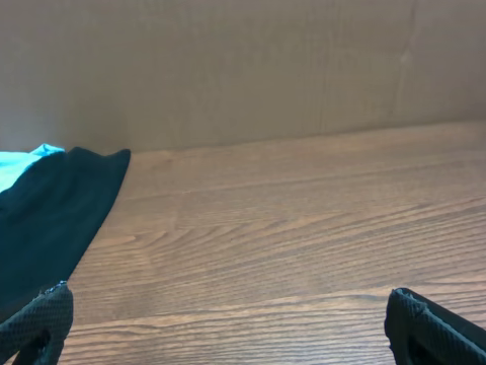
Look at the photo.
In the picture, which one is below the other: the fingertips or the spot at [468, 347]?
the spot at [468, 347]
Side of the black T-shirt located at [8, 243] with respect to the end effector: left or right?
left
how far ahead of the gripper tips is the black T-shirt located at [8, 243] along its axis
22.9 centimetres
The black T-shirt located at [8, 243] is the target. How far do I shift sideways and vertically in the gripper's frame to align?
25.2 centimetres left / 15.1 centimetres down
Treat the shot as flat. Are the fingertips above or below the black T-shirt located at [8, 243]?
below
